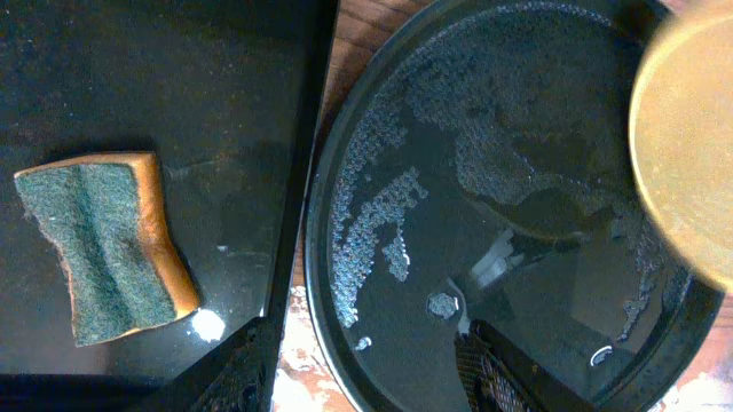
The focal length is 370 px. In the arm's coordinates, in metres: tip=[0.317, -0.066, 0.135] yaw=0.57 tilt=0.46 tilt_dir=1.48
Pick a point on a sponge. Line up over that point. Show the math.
Sponge: pixel (89, 195)
Where the gripper would land: (303, 242)
Offset right in the image ≈ -0.102 m
Offset up in the image ≈ 0.030 m
Image right, in the arm's axes = (cos(yaw), sin(yaw)) = (cos(0.57), sin(0.57)) = (0.842, 0.540)
Image up, in the arm's axes = (-sin(yaw), cos(yaw)) = (-0.540, 0.842)
Move = offset right * image right + offset up * image up = -0.102 * (0.842, 0.540) + 0.030 * (-0.540, 0.842) = (-0.102, -0.030) m
Goal = tip + move = (0.317, -0.066) + (-0.102, -0.030) = (0.215, -0.096) m
Length of the move = sqrt((-0.102)^2 + (-0.030)^2) = 0.106 m
Lined up already (within 0.02 m)? 0.106 >= 0.02, so no
